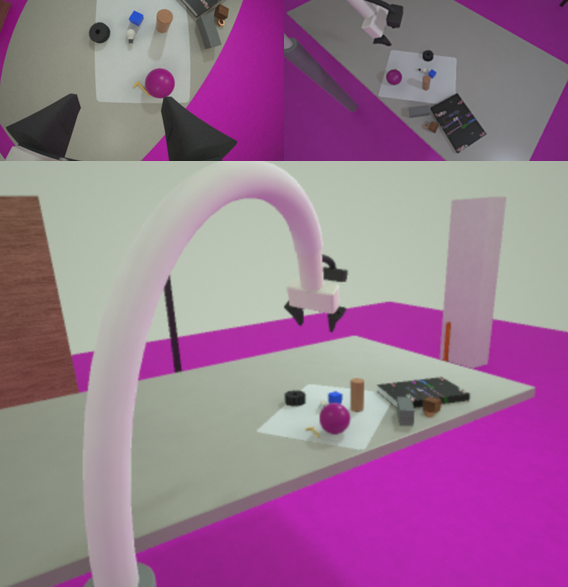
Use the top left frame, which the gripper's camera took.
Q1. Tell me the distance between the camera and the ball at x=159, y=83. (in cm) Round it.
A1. I'd estimate 25 cm.

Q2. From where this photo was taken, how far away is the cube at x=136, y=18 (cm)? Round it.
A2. Estimated at 28 cm.

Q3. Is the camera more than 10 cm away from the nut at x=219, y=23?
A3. Yes.

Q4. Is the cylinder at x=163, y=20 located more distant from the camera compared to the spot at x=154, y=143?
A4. No.

